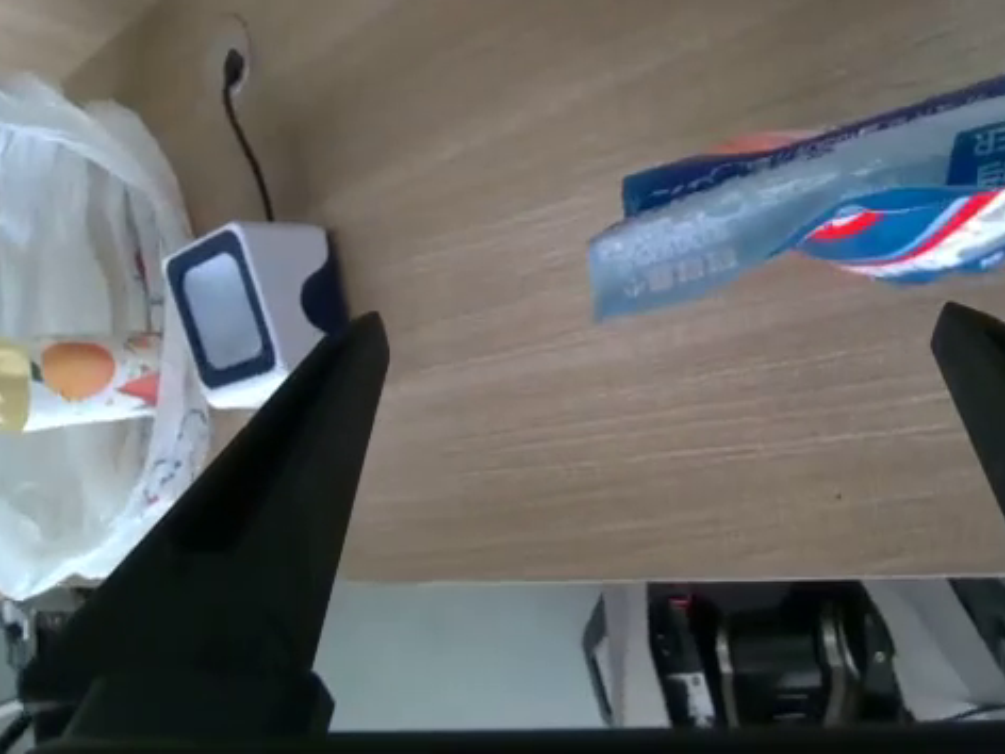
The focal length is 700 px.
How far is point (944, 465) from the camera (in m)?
0.294
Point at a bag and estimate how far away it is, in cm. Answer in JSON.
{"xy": [60, 224], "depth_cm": 56.5}
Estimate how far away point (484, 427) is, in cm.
40.3
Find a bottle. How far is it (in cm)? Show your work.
Pixel: (33, 384)
Edges: (39, 339), (41, 429)
Apparent size = sqrt((41 - 39)^2 + (429 - 339)^2) = 90 px
Actual size: about 6.1 cm
Distance from the camera = focal length * actual size / apparent size = 700 * 6.1 / 90 = 47.4 cm
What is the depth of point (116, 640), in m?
0.065
